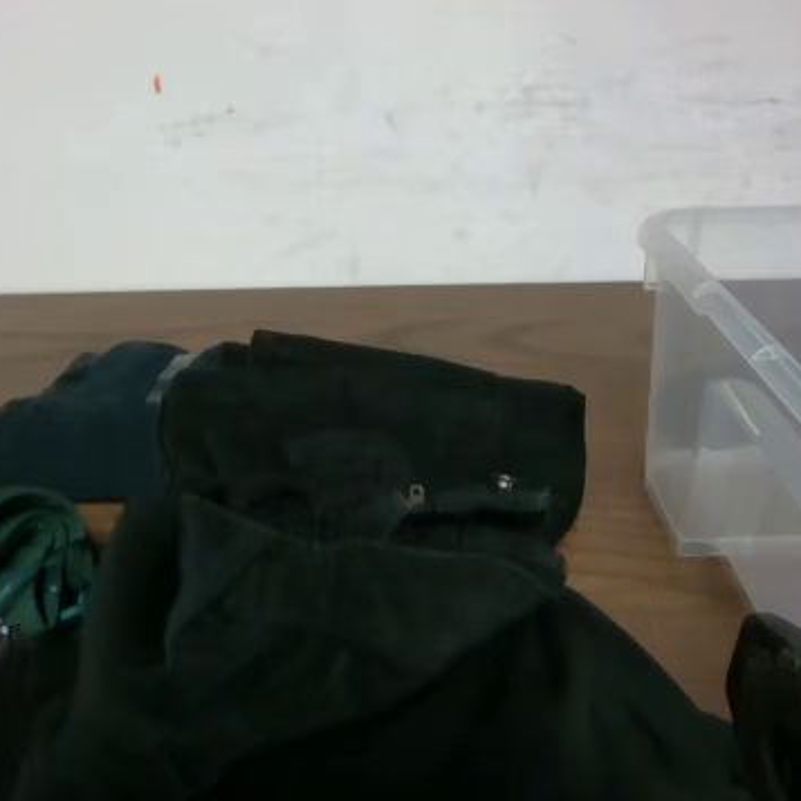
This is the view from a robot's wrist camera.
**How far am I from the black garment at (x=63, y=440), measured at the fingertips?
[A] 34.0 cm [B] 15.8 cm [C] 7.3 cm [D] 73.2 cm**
A

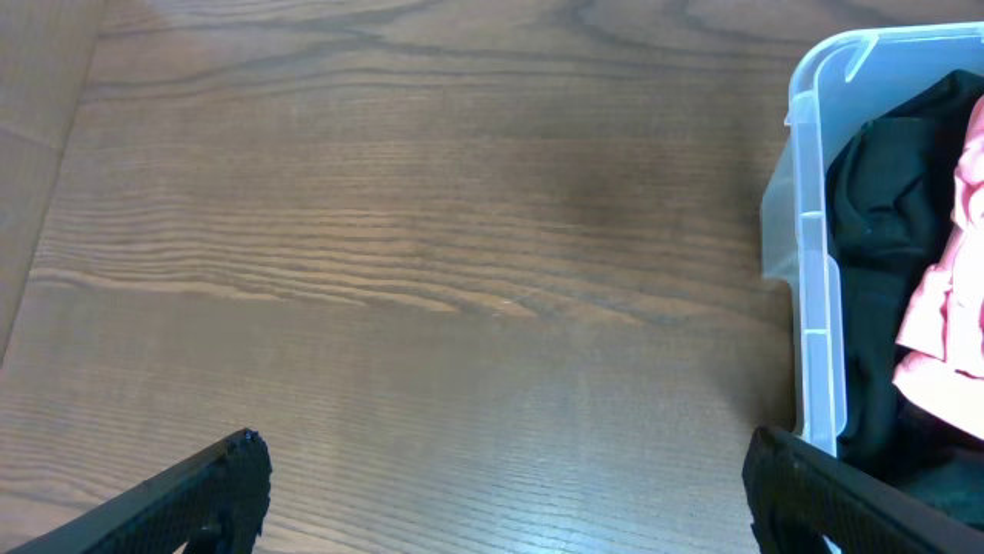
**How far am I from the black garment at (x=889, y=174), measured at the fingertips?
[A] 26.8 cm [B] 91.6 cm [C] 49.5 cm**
A

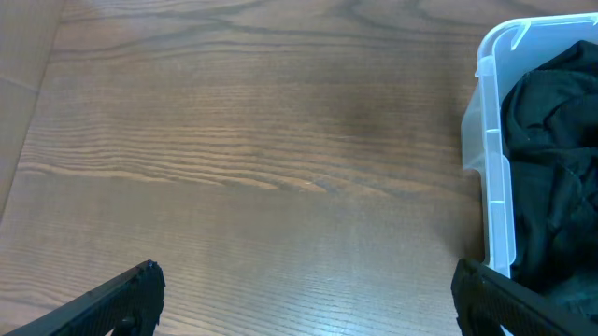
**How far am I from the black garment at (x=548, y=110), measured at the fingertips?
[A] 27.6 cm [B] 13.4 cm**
A

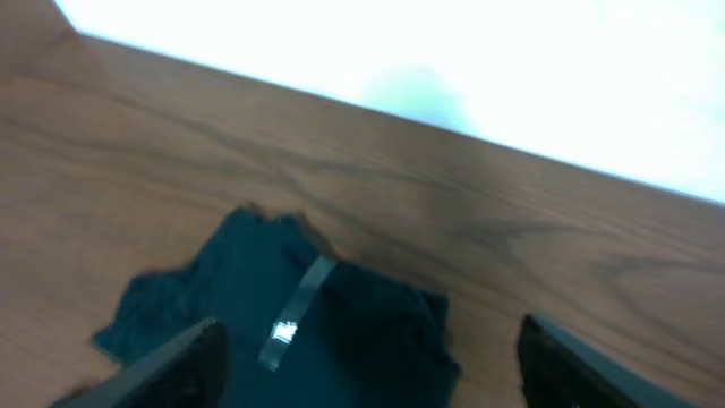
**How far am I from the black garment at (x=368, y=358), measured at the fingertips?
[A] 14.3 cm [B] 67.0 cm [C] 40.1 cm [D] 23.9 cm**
A

